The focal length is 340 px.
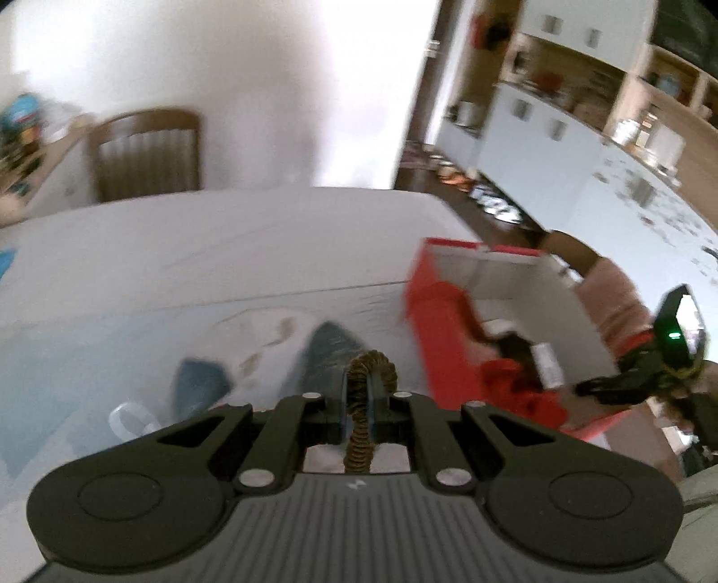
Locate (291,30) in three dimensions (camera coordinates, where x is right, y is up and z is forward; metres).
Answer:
(-0.226, 0.936, 0.881)

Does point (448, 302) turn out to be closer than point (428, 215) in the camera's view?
Yes

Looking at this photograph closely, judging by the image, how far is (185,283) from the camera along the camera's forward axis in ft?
1.437

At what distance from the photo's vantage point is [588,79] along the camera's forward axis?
1.587 m

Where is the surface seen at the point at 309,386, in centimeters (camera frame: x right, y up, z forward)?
(-5.2, -9.9, 36.9)

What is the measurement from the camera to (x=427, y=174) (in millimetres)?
2739

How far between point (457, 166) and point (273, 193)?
8.590 feet

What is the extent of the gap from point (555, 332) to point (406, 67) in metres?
1.203

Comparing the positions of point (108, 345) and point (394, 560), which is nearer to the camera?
point (394, 560)

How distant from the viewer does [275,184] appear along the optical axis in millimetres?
1348

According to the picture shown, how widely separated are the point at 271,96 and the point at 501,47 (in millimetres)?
2417

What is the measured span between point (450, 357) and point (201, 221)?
0.464m

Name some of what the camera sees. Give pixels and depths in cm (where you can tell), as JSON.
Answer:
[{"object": "clear ring", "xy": [130, 419]}, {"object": "brown coiled hair tie", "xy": [365, 406]}, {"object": "white table", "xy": [225, 242], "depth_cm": 50.9}, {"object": "wooden chair", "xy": [146, 155], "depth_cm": 97.7}]

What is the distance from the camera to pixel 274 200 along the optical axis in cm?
61.7

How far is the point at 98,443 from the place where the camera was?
0.849 ft

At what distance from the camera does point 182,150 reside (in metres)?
1.015

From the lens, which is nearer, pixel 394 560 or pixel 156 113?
pixel 394 560

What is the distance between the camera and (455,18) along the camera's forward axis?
83.48 inches
